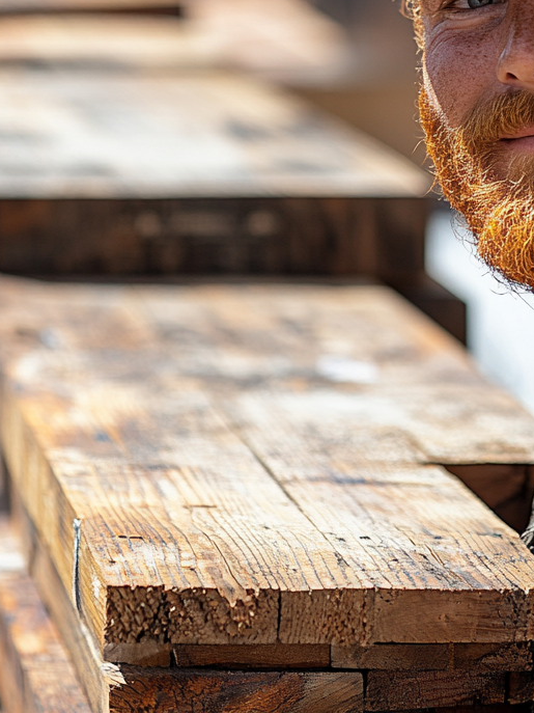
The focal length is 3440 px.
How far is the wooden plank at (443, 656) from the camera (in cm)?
331.1
